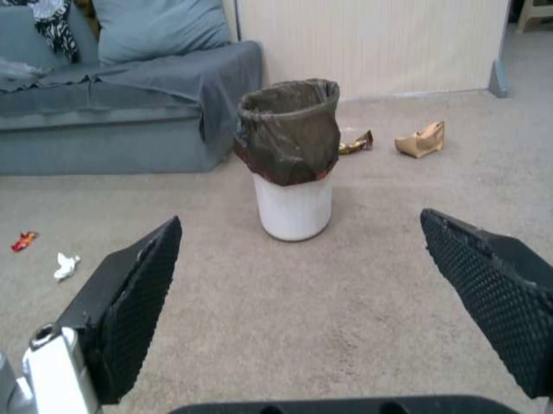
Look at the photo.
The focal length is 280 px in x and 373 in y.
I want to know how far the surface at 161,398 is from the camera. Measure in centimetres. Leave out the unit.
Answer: 43.3
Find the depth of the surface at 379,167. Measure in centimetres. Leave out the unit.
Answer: 94.2
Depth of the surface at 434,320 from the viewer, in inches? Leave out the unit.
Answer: 18.6
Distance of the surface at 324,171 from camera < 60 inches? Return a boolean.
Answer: true
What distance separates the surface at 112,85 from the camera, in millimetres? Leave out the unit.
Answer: 984
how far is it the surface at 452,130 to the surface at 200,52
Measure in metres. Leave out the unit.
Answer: 1.177
